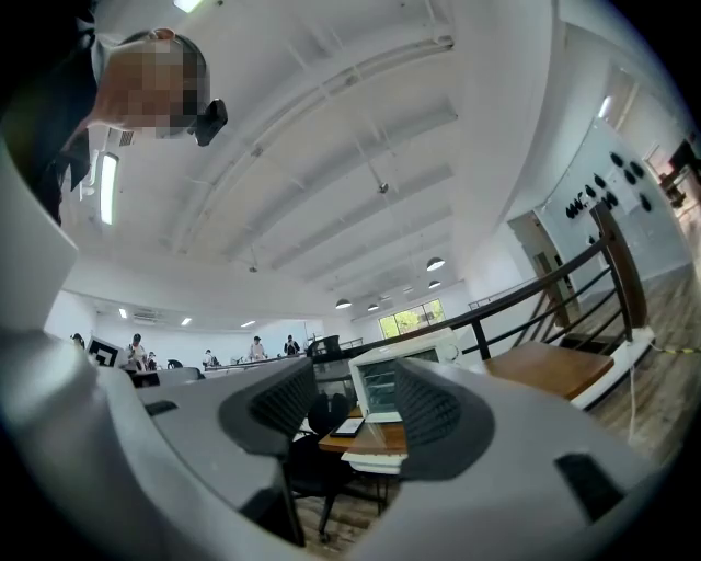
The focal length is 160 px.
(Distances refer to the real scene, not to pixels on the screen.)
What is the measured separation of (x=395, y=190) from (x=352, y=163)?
1236 millimetres

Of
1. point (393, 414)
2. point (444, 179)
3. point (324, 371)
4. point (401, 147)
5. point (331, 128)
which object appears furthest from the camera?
point (444, 179)

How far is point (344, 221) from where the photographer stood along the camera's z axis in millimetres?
3762

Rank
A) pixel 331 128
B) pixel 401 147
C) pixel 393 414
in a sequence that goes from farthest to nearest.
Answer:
pixel 401 147, pixel 331 128, pixel 393 414

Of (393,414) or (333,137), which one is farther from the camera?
(333,137)

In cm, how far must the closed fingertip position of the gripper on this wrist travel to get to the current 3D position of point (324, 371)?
121.0

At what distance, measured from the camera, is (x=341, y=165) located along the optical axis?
2472 millimetres

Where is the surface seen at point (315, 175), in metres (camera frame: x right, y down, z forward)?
(-0.586, -1.754, 2.552)

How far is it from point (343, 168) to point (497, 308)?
9.184 feet

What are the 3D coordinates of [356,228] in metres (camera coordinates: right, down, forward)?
(0.160, -1.214, 3.969)

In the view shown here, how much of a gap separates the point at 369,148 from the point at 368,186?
80.9cm

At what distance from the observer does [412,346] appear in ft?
1.736

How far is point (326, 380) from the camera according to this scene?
3.524ft

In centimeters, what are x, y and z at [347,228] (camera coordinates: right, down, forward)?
(-5.5, -117.5, 384.1)

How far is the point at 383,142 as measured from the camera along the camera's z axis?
2188 mm

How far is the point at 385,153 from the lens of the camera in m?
2.358

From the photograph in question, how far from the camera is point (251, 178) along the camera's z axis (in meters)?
2.125

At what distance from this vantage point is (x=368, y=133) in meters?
2.032

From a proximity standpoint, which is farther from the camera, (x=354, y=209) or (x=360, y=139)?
(x=354, y=209)

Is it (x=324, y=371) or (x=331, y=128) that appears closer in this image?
(x=324, y=371)

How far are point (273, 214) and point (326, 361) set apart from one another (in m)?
2.985

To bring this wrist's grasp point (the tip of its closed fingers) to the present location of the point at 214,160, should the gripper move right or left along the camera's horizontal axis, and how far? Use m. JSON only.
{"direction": "left", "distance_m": 1.763}

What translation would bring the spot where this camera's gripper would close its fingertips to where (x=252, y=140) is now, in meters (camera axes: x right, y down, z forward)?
(-1.178, -1.718, 1.381)

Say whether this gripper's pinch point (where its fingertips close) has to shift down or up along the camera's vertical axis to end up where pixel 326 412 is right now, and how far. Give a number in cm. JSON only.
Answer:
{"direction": "down", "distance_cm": 88.0}

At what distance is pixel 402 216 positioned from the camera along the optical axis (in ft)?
12.751

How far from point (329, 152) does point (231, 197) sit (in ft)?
5.832

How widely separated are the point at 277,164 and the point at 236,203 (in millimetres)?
1040
